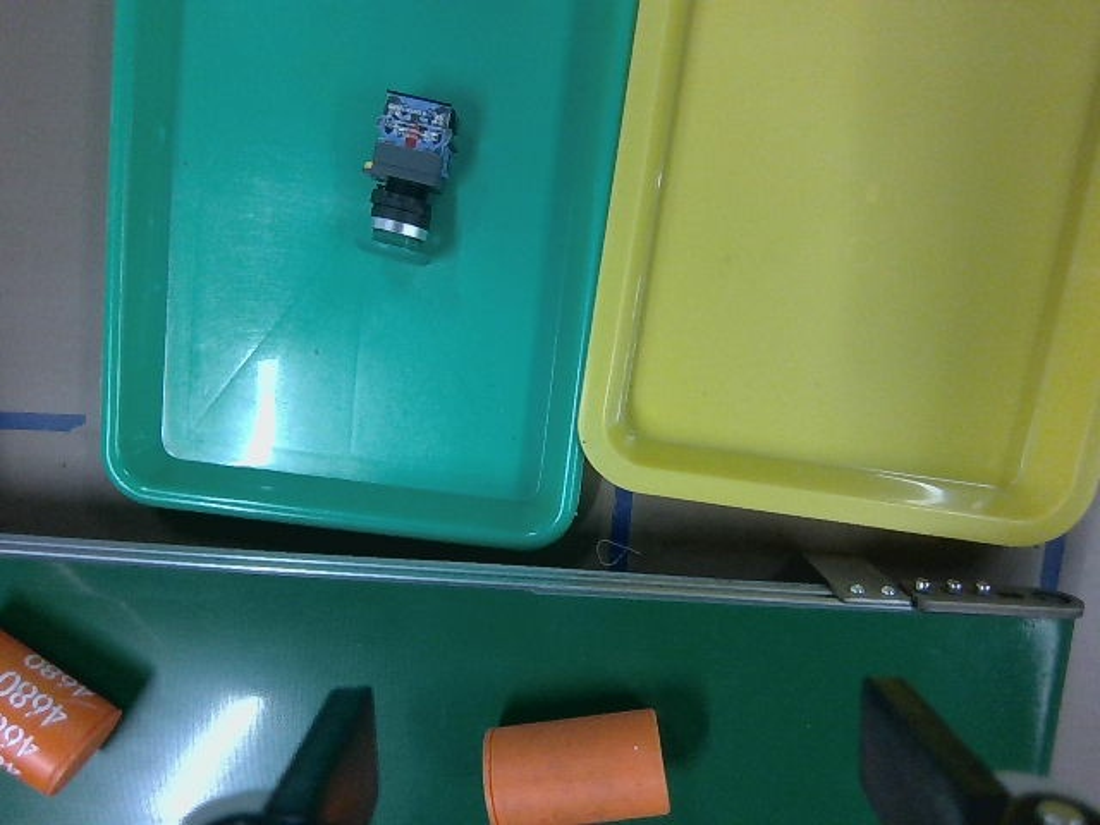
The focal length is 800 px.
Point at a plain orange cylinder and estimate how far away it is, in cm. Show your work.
Location: (590, 769)
Opposite edges: (483, 783), (662, 761)
Size in pixels = √((662 − 483)² + (783 − 761)²) = 180 px
True size ≈ 8.2 cm
Depth = focal length × true size ÷ size in pixels = 800 × 8.2 ÷ 180 = 36.4 cm
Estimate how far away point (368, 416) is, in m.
0.43
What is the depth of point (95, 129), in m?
0.41
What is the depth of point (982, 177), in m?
0.40
